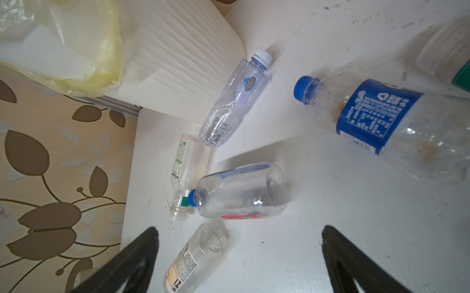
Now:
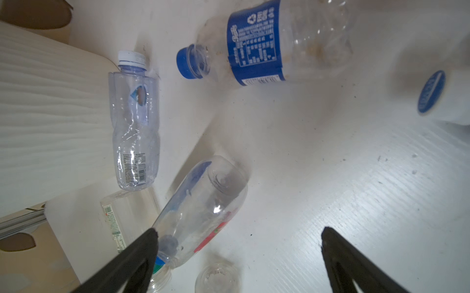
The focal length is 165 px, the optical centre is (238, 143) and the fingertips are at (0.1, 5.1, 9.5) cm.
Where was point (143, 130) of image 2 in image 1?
[236, 109]
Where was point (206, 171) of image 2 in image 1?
[266, 171]
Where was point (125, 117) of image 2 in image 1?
[233, 94]
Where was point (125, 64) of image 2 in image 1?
[256, 58]
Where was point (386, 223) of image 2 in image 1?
out of view
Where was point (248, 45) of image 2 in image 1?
[366, 112]
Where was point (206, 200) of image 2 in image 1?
[255, 189]
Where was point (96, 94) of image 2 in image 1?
[225, 66]
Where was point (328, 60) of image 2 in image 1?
[432, 170]
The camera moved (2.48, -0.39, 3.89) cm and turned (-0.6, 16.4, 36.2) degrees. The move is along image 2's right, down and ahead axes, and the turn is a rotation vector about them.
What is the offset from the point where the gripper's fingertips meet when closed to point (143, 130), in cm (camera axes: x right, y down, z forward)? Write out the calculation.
In image 1: (236, 109)
Lens distortion: small, but non-square pixels can throw off triangulation
Estimated depth: about 23.4 cm
Right of the camera: about -13.6 cm
Down from the camera: about -1.7 cm
Offset = (right, down, depth) - fingertips = (-13.6, -1.7, 23.4) - (0.1, 5.1, 9.5) = (-13.7, -6.8, 13.9) cm
Between the fingers? no
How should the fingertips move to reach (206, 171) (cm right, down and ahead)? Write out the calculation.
In image 1: (266, 171)
Lens distortion: small
Without the rotation = (266, 171) rotated by (0.6, -16.4, -36.2) degrees = (232, 162)
Disparity in x = 232 - 206 = 26 px
Pixels from centre = 232 - 238 = -6 px
Depth = (focal length * move right - pixels from centre * move ahead) / disparity = (165 * 2.48 - (-6) * 3.89) / 26 = (409.2 - (-23.34)) / 26 = 432.54 / 26 = 16.6 cm
Right of the camera: about -3.2 cm
Down from the camera: about 2.6 cm
Offset = (right, down, depth) - fingertips = (-3.2, 2.6, 16.6) - (0.1, 5.1, 9.5) = (-3.3, -2.5, 7.1) cm
Between the fingers? no
